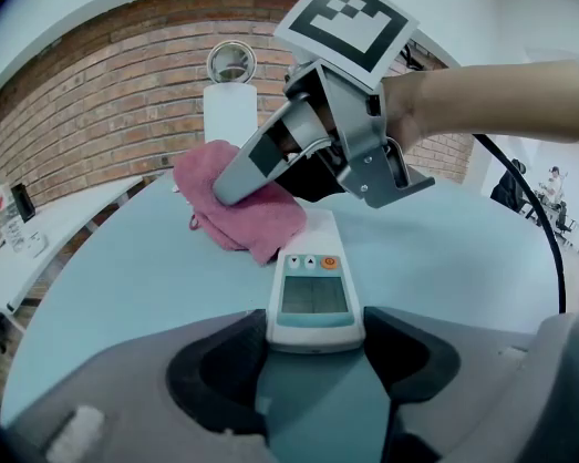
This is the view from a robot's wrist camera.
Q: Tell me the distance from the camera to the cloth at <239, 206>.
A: Estimated at 154 millimeters.
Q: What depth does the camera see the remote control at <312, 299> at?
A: I'd estimate 103 millimeters.
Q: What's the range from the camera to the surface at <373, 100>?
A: That's 88 millimeters.
